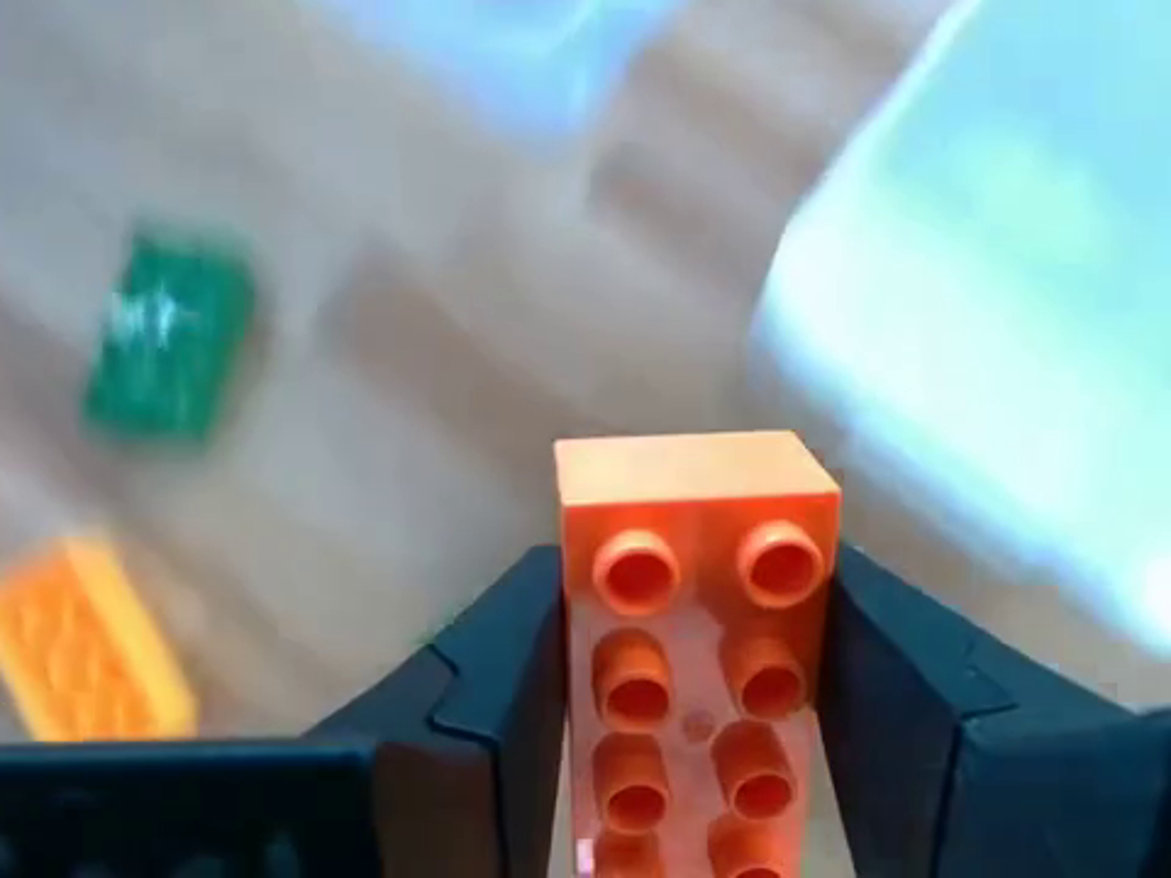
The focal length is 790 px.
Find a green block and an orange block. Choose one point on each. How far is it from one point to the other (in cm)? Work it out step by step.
Green block: pixel (181, 313), depth ≈ 23.7 cm
Orange block: pixel (62, 620), depth ≈ 22.5 cm
Difference in the image plane ≈ 9.5 cm
Depth difference = 23.7 - 22.5 = 1.2 cm
Total distance = √(difference in the image plane² + depth difference²) = √(9.5² + 1.2²) = 9.6 cm
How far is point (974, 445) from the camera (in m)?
0.262
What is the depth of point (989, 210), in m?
0.263
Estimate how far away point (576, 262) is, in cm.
26.3
